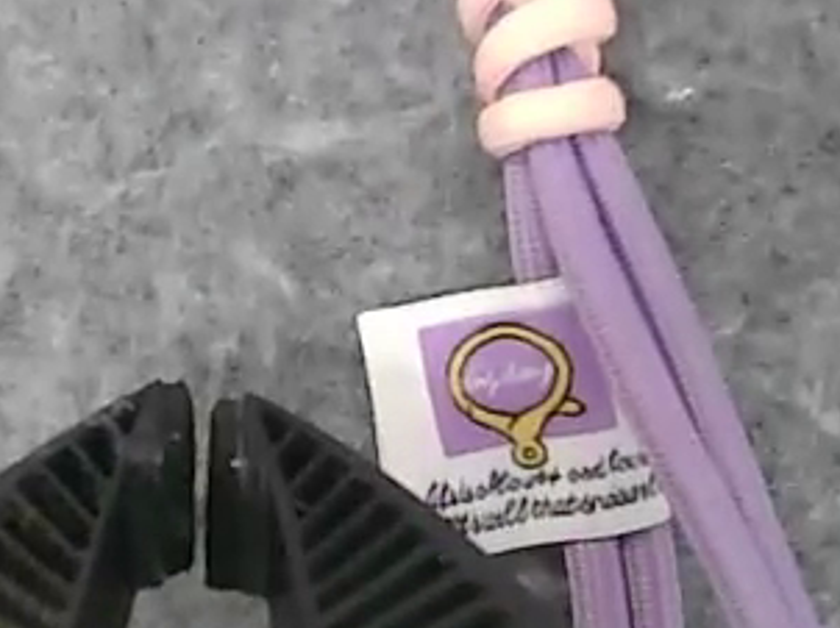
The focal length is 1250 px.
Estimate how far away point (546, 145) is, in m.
0.134
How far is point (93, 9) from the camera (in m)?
0.139
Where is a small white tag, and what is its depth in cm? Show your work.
Location: (502, 429)
Edges: (484, 291), (536, 544)
Size in pixels = √((536 - 484)² + (544 - 291)²) = 258 px
Real size ≈ 2.8 cm
Depth = focal length × real size / size in pixels = 1250 × 2.8 / 258 = 13.6 cm
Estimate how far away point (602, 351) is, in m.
0.132
